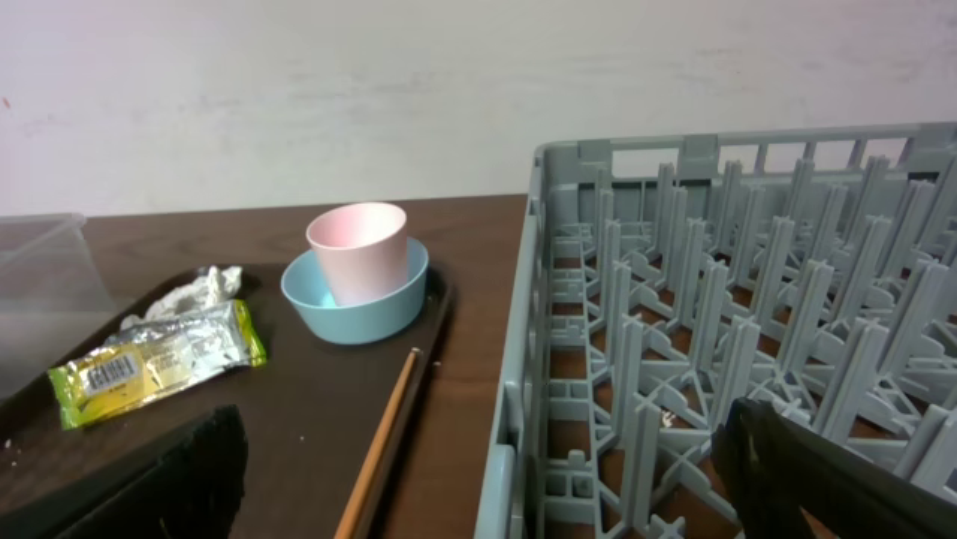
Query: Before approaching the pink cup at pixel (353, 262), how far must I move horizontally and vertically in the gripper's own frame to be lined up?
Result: You'd move 0.09 meters left and 0.07 meters down.
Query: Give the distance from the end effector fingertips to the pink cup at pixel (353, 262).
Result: My estimate: 0.27 meters.
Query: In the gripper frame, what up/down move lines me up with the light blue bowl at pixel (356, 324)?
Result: It's 0.12 meters down in the gripper's frame.
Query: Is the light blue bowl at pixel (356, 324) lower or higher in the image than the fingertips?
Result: The light blue bowl at pixel (356, 324) is higher in the image.
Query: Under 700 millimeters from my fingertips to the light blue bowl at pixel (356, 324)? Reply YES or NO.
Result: YES
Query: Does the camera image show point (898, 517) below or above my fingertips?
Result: Point (898, 517) appears below the fingertips in the camera image.
